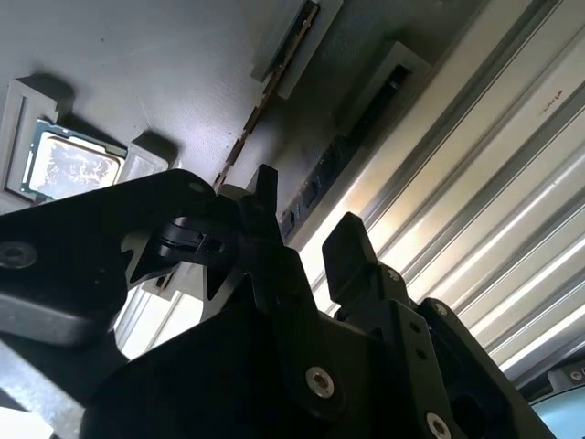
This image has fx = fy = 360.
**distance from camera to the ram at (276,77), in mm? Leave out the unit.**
121

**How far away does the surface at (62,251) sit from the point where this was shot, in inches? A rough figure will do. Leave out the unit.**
3

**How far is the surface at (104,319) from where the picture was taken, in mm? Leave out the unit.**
65

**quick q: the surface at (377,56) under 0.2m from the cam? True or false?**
True

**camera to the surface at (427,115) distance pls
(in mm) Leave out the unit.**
156

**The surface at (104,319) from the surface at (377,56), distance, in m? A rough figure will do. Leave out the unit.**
0.13

